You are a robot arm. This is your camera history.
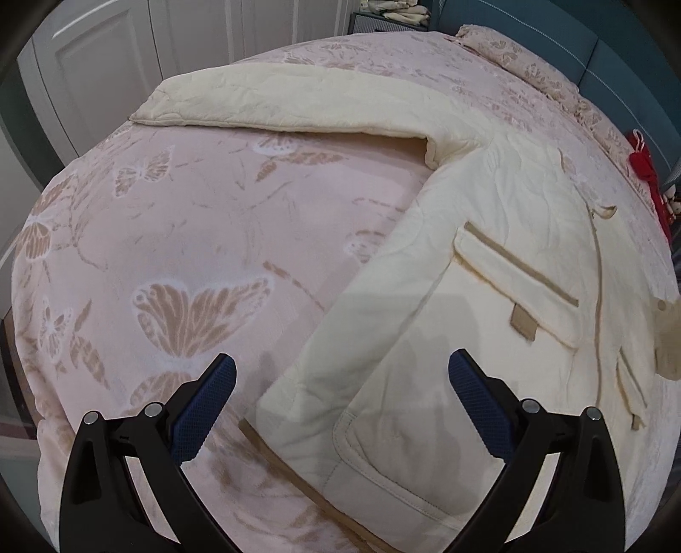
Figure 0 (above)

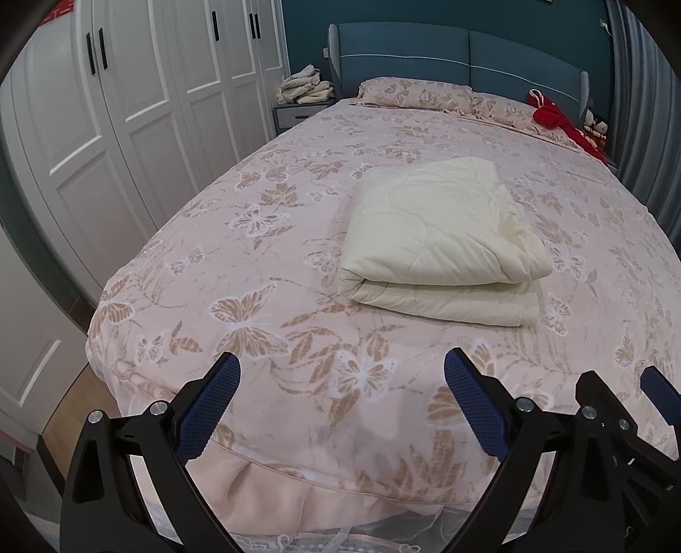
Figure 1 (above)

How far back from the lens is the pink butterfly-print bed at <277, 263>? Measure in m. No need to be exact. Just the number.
0.40
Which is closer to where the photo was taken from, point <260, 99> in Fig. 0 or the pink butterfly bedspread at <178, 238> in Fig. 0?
pink butterfly bedspread at <178, 238> in Fig. 0
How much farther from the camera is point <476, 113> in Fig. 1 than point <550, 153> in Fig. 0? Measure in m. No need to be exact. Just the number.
0.80
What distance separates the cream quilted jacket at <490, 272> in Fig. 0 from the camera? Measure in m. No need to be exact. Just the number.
0.16
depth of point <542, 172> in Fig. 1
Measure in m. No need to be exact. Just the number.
0.65
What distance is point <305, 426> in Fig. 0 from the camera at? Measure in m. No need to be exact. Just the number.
0.11
